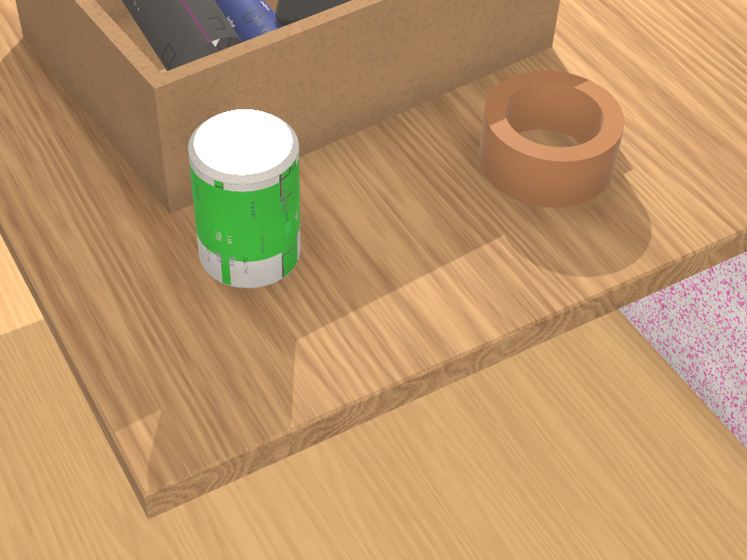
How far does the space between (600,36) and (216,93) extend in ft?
1.285

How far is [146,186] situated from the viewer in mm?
961

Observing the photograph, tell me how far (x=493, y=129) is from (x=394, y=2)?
12.1 cm

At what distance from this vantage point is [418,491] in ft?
5.003

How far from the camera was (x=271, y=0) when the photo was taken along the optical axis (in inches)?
44.25

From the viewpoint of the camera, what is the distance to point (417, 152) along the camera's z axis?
0.997 meters

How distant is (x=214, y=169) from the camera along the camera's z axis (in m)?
0.815

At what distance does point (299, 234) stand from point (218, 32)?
182mm

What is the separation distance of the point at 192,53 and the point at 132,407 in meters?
0.288

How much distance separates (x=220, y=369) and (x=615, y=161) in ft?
1.159

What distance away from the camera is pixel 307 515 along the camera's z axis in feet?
4.910

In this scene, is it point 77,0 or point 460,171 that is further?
point 460,171

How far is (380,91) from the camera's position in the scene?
3.268ft

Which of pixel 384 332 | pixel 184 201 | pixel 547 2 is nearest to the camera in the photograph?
pixel 384 332

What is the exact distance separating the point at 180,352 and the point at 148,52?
331 millimetres

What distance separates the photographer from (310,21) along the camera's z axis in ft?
2.985

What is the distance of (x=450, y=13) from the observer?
987 mm

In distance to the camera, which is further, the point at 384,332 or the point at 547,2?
the point at 547,2

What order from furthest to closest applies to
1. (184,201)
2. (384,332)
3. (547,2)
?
(547,2), (184,201), (384,332)

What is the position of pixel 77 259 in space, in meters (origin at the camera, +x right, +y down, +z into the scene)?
(-0.215, -0.015, 0.907)

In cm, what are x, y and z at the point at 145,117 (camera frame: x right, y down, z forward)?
(-16.4, -11.7, 89.5)

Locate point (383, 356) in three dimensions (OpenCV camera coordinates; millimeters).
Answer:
(7, 52, 856)
